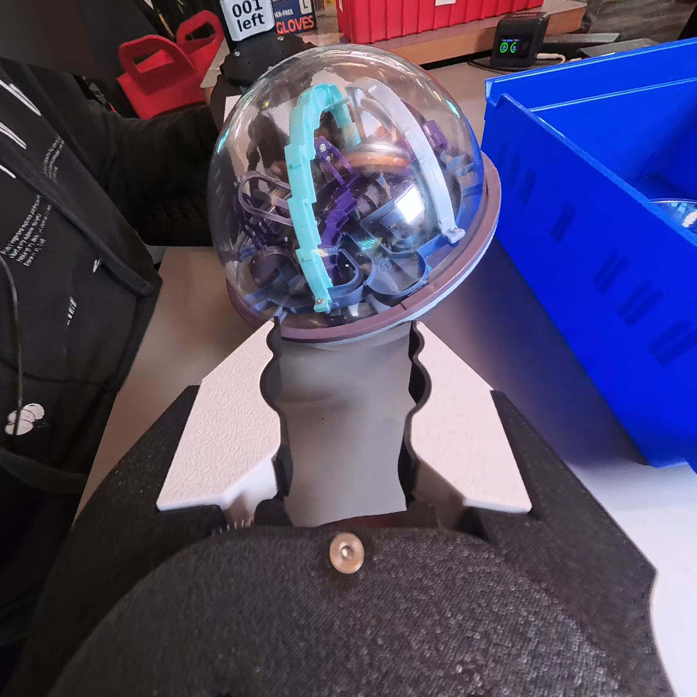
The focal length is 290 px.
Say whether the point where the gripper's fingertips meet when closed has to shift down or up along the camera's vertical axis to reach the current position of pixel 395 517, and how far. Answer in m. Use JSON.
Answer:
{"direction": "down", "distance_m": 0.106}

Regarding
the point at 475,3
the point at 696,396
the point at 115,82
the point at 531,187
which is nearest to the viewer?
the point at 696,396

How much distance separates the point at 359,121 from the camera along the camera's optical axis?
0.416ft

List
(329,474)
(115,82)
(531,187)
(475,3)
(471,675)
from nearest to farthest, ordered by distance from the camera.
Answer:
(471,675), (329,474), (531,187), (475,3), (115,82)

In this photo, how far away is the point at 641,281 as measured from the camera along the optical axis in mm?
136

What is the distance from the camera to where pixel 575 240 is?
0.567ft

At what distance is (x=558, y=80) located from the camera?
0.234 m

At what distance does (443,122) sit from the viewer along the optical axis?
5.28 inches

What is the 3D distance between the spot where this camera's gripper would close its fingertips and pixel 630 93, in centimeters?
31.9

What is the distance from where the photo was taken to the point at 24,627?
0.631 ft

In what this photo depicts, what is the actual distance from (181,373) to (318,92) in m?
0.208

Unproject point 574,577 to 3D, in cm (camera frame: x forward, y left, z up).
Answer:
(5.0, -3.9, -3.9)

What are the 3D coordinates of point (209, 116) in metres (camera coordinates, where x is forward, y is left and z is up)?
(0.323, 0.153, 0.256)

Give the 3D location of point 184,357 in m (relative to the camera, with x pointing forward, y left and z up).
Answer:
(0.243, 0.136, -0.007)

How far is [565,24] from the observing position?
0.561m

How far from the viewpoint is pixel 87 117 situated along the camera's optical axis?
30.4 cm

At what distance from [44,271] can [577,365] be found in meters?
0.370

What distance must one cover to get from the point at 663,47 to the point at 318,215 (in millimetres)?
325

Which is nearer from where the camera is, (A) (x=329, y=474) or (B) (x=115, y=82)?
(A) (x=329, y=474)

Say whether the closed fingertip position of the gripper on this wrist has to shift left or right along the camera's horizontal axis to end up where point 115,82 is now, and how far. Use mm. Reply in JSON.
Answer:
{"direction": "left", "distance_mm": 667}

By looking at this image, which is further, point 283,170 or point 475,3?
point 475,3

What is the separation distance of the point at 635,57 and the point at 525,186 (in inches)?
5.77

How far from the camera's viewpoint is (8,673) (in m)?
0.191

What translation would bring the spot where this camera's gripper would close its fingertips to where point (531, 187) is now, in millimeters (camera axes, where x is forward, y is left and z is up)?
(50, -127, 97)

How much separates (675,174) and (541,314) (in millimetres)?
231

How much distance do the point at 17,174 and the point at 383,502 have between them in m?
0.317

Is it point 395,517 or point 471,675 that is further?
point 395,517
